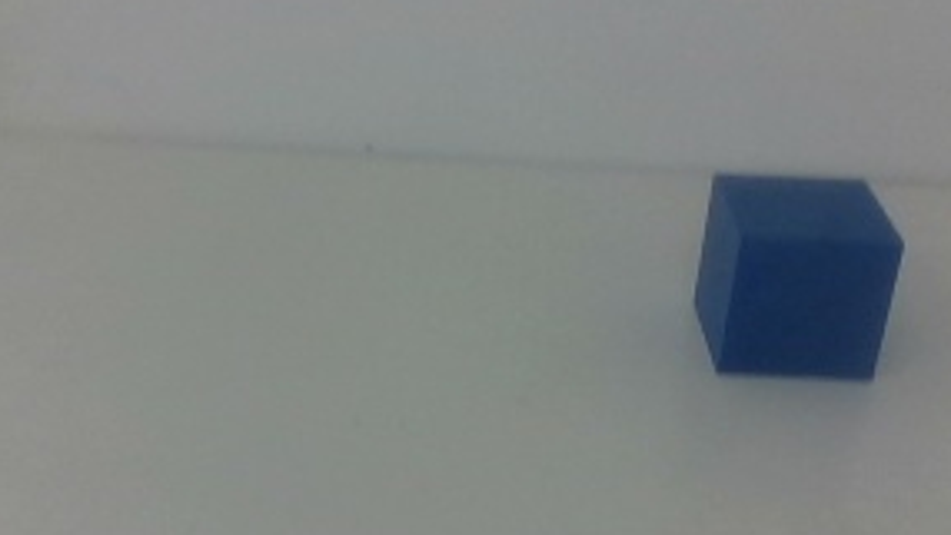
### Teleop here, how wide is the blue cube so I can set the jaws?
6.1cm

